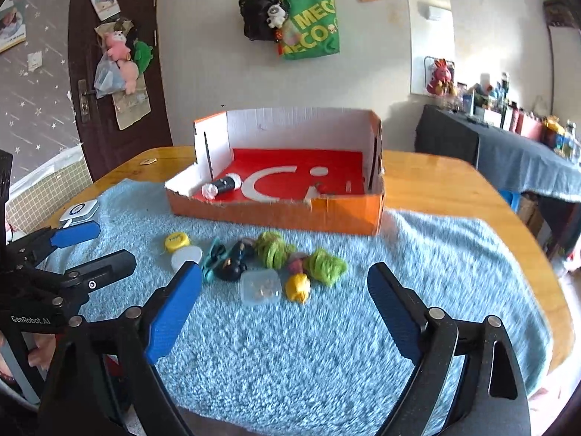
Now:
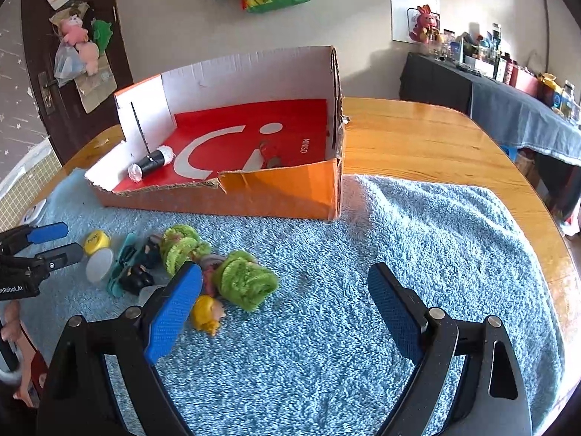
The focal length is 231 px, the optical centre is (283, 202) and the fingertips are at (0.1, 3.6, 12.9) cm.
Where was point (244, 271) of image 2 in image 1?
[329, 259]
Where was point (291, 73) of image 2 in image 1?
[336, 129]
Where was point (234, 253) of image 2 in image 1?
[319, 249]
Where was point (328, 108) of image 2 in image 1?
[363, 159]
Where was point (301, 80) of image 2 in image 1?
[343, 135]
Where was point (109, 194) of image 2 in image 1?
[199, 203]
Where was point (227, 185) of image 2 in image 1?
[313, 206]
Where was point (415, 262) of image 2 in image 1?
[427, 263]
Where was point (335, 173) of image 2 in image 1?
[380, 204]
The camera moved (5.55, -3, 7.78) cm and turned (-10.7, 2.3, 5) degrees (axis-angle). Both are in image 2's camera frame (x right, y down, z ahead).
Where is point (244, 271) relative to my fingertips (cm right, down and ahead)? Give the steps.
Same point in image 1: (329, 259)
Lens distortion: small
With the camera's turn undone = (329, 259) rotated by (10.7, -2.3, -5) degrees = (321, 211)
Parallax in x = 321 - 244 = 77 px
Pixels from centre = 321 - 283 = 38 px
Depth = (focal length * move right - pixels from centre * move ahead) / parallax = (231 * 5.55 - 38 * 7.78) / 77 = (1282.05 - 295.64) / 77 = 986.41 / 77 = 12.8 cm
Right of the camera ~ -2.3 cm
Down from the camera ~ 4.0 cm
Offset = (right, down, depth) - fingertips = (-2.3, 4.0, 12.8) - (0.1, 3.6, 12.9) = (-2.4, 0.4, -0.1) cm
Between the fingers? maybe
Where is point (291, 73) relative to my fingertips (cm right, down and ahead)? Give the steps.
Same point in image 1: (336, 129)
Lens distortion: too large to triangulate
Estimated depth ~ 28.5 cm
Right of the camera ~ 1.1 cm
Down from the camera ~ -17.8 cm
Offset = (right, down, depth) - fingertips = (1.1, -17.8, 28.5) - (0.1, 3.6, 12.9) = (1.0, -21.4, 15.6) cm
Between the fingers? no
